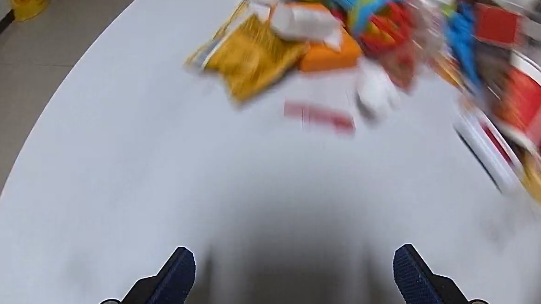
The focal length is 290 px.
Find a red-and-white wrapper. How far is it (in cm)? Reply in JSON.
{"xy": [322, 117], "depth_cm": 20.5}
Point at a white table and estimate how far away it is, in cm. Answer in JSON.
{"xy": [146, 154], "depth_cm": 16.5}
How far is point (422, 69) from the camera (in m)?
0.246
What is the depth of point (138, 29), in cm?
21.5
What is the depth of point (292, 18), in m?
0.180
